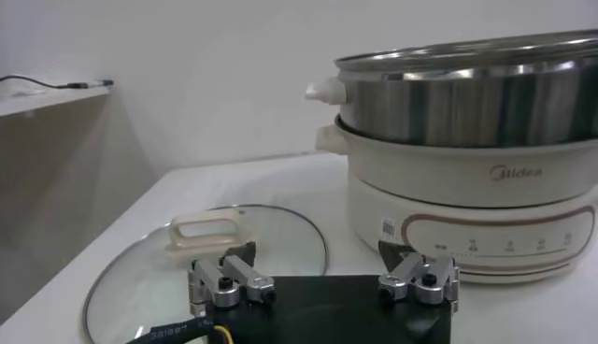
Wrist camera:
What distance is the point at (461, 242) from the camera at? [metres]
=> 0.281 metres, roughly.
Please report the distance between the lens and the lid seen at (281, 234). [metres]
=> 0.429 metres.
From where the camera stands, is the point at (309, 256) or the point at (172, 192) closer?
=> I'd say the point at (309, 256).
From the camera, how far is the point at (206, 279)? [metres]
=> About 0.166 metres.
